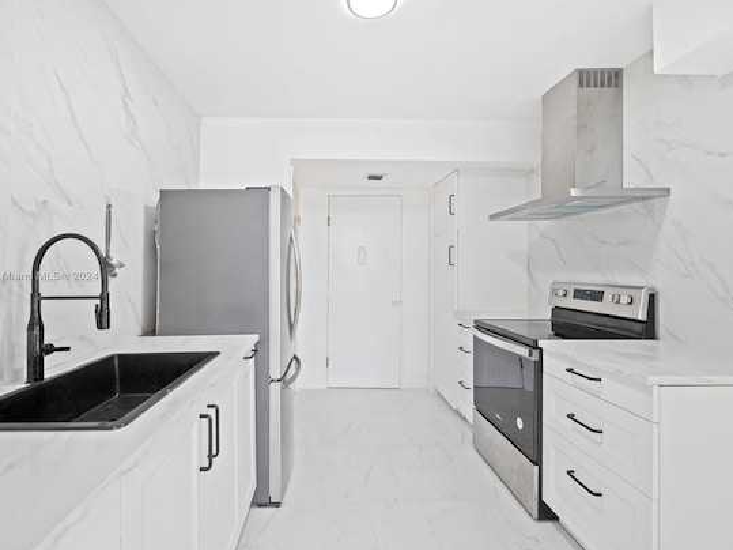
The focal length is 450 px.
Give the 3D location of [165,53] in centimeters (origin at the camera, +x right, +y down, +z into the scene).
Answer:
(-108, -118, 241)

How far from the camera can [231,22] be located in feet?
6.97

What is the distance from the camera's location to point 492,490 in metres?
2.55

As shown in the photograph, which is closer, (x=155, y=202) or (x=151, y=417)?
(x=151, y=417)

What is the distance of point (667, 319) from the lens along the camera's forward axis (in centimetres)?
222

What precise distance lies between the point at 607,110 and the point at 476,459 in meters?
2.25

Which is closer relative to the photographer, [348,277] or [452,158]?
[452,158]

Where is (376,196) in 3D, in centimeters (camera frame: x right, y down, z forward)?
(10, -82, 480)

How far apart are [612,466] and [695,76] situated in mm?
1735

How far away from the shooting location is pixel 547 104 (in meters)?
2.88

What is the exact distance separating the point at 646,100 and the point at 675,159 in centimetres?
41

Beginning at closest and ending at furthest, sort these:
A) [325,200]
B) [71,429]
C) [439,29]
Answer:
1. [71,429]
2. [439,29]
3. [325,200]

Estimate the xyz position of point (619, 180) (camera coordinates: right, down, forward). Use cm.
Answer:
(140, -53, 255)

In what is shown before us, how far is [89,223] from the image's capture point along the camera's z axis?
6.04 feet

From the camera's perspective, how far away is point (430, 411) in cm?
401

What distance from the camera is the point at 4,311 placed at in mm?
1357

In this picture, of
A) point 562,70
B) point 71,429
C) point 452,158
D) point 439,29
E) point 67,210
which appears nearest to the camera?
point 71,429

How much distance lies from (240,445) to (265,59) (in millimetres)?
1992

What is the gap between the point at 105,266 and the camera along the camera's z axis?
137 cm

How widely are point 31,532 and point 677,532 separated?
176cm

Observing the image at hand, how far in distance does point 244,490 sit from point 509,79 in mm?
2662

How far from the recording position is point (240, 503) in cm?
188

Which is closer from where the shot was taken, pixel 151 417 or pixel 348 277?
pixel 151 417
